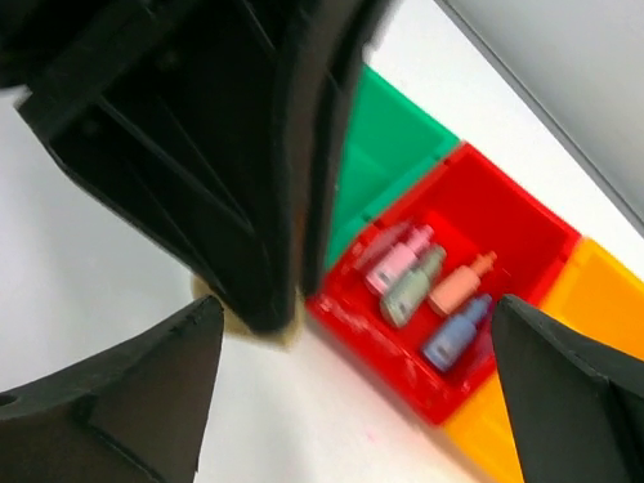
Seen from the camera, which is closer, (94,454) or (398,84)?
(94,454)

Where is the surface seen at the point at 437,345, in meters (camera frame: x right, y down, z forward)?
(0.084, 0.075, 0.362)

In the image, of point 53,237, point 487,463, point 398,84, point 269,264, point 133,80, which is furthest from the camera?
point 398,84

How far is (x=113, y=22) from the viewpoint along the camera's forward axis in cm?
9.8

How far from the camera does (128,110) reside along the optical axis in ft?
0.375

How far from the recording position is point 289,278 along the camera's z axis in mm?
136

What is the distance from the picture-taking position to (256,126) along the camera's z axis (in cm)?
11.5

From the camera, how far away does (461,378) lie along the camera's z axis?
32.2 cm

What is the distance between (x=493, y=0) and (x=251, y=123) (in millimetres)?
668

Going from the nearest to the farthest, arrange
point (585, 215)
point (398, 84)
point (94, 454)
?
point (94, 454) → point (585, 215) → point (398, 84)

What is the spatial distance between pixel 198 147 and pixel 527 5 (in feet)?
2.093

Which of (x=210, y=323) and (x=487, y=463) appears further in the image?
(x=487, y=463)

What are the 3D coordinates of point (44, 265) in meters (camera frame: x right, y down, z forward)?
(-0.185, 0.016, 0.353)

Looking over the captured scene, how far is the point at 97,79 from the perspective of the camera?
0.106m

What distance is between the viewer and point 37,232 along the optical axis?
36.4 cm

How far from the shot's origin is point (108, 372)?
0.093 meters

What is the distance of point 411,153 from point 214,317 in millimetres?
316

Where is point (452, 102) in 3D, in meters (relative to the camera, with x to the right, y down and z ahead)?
(0.144, -0.153, 0.545)

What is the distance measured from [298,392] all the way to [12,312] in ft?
0.612

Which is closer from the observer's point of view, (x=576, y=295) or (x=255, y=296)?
(x=255, y=296)

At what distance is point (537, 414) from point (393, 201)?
246mm

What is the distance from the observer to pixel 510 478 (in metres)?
0.303

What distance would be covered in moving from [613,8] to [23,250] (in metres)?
0.611
